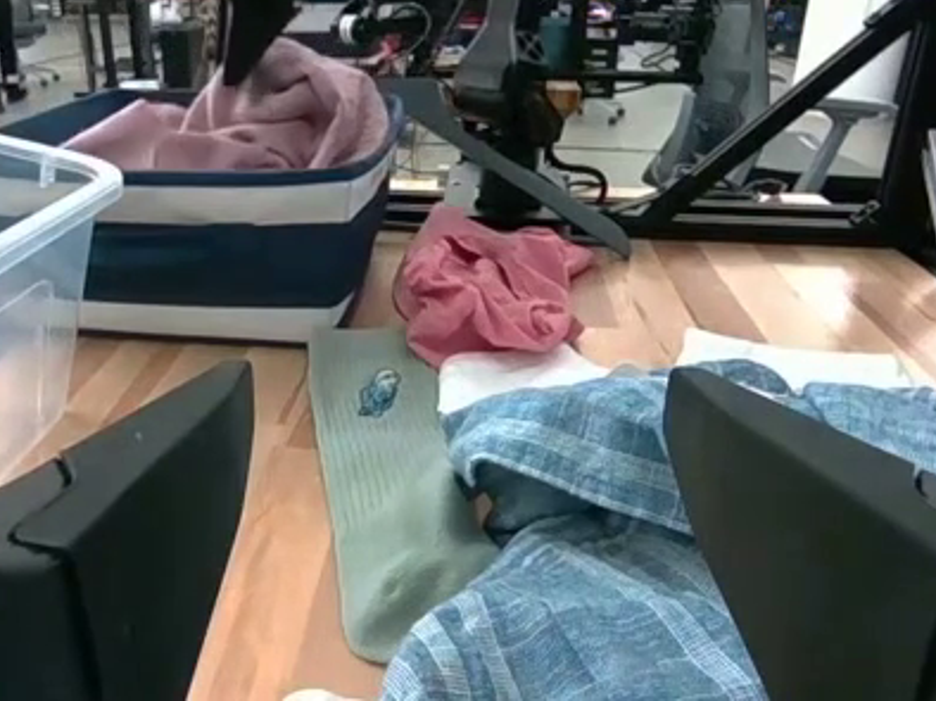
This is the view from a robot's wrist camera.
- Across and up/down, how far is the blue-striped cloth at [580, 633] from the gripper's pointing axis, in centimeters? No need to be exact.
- Right: 5 centimeters, down: 13 centimeters
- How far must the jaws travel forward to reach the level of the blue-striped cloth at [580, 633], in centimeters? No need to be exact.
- 9 centimeters
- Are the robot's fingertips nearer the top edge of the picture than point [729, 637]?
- Yes
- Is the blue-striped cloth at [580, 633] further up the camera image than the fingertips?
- No
